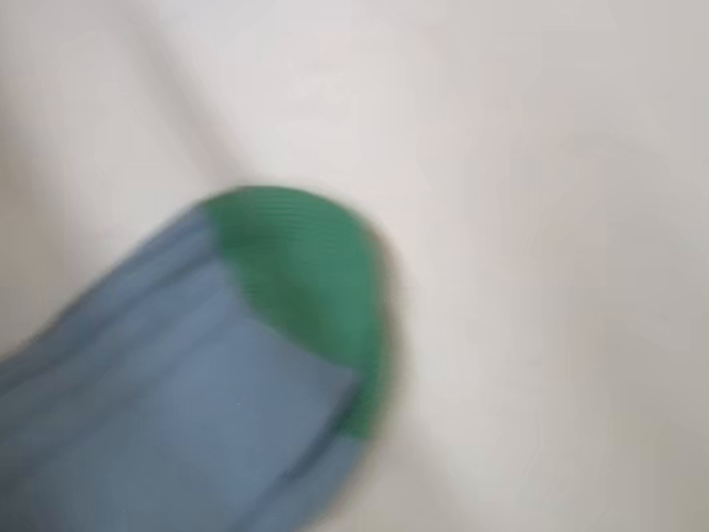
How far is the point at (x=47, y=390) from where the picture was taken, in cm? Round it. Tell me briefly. From the viewpoint of this photo, the point at (x=47, y=390) is 20 cm away.
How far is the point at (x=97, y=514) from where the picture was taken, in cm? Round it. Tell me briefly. From the viewpoint of this photo, the point at (x=97, y=514) is 19 cm away.
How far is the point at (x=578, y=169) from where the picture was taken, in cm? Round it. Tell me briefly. From the viewpoint of this photo, the point at (x=578, y=169) is 26 cm away.
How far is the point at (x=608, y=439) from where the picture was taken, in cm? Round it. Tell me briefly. From the viewpoint of this photo, the point at (x=608, y=439) is 23 cm away.
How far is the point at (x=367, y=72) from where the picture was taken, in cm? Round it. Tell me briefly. From the viewpoint of this photo, the point at (x=367, y=72) is 26 cm away.
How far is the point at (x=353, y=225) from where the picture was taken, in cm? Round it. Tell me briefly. From the viewpoint of this photo, the point at (x=353, y=225) is 24 cm away.
